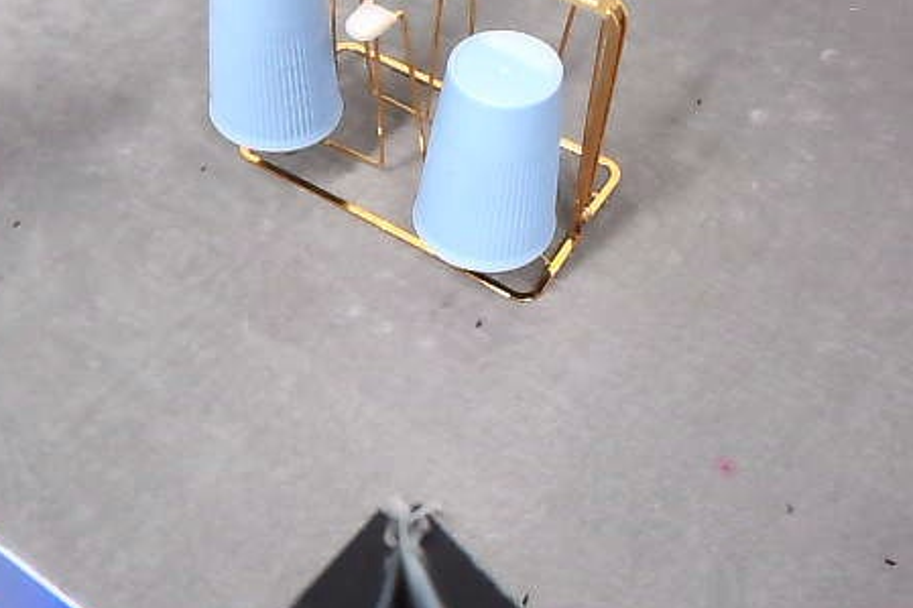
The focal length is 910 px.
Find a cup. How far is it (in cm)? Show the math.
Location: (275, 88)
Opposite edges: (210, 35), (330, 35)
Size in pixels = 330 − 210 = 120 px
Real size ≈ 6.3 cm
Distance from the camera = focal length × real size ÷ size in pixels = 910 × 6.3 ÷ 120 = 47.8 cm
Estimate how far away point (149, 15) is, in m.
0.677
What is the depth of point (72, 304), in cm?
54.8
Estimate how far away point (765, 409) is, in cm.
50.9
